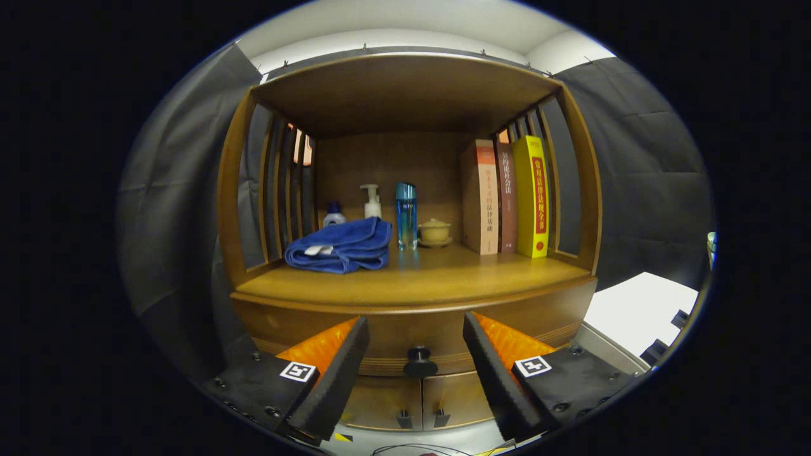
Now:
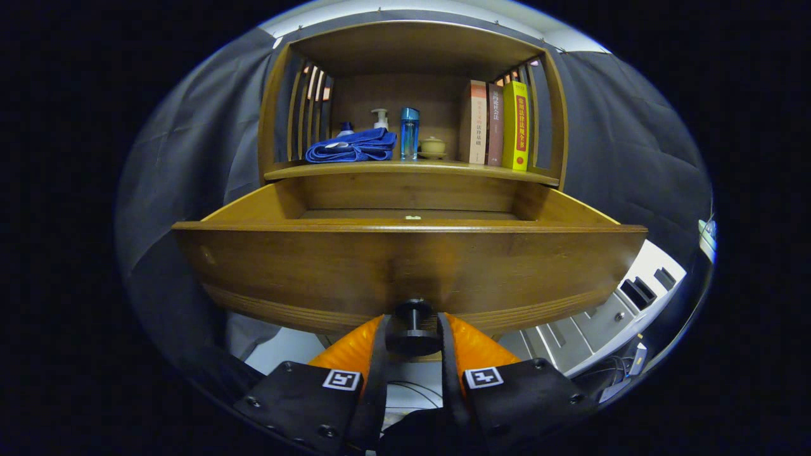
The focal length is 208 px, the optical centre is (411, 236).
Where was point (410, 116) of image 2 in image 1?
[405, 195]
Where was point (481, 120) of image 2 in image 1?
[491, 196]
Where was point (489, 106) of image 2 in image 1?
[499, 175]
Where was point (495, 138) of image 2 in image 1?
[509, 218]
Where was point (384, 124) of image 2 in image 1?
[376, 206]
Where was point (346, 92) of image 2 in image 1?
[329, 159]
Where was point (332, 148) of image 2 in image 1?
[314, 255]
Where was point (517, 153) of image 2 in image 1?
[536, 237]
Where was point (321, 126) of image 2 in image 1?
[303, 207]
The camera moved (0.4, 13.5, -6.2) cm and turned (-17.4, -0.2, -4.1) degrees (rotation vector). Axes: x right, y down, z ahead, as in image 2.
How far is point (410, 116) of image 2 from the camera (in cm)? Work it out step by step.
In image 1: (405, 195)
Lens distortion: too large to triangulate
Estimated depth ≈ 50.2 cm
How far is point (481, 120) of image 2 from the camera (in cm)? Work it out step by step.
In image 1: (491, 196)
Lens distortion: too large to triangulate
Estimated depth ≈ 41.7 cm
